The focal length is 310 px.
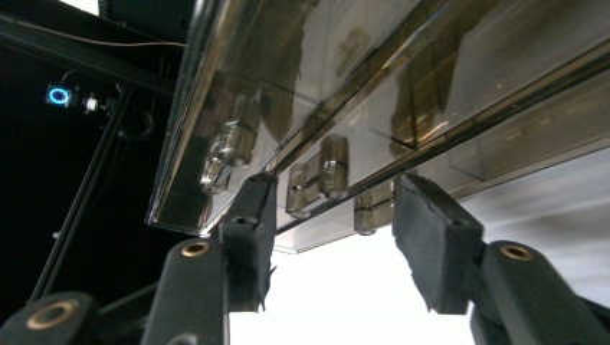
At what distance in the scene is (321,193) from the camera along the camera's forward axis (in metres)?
0.087

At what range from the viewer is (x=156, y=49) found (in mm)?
1106

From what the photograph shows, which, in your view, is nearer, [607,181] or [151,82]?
[607,181]

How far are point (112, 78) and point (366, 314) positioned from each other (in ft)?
4.119

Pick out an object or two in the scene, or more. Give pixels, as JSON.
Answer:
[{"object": "small clear latch", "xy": [327, 176]}]

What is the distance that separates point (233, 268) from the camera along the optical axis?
0.069 m

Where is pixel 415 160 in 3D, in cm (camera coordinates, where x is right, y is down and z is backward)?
(3.0, -0.3, -8.5)

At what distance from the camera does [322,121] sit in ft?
0.249

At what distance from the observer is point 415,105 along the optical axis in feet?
0.225

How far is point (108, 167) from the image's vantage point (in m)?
1.057

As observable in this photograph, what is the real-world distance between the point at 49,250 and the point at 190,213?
1016 mm

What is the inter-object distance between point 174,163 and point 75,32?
1.268 meters

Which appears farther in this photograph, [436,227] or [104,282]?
[104,282]

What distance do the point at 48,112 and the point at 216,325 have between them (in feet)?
4.228

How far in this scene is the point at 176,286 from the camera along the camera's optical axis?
56 mm

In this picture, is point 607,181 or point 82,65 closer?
point 607,181

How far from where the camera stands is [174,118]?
0.092 metres

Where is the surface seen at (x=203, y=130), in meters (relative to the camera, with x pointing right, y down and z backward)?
(-0.027, -0.011, -0.084)
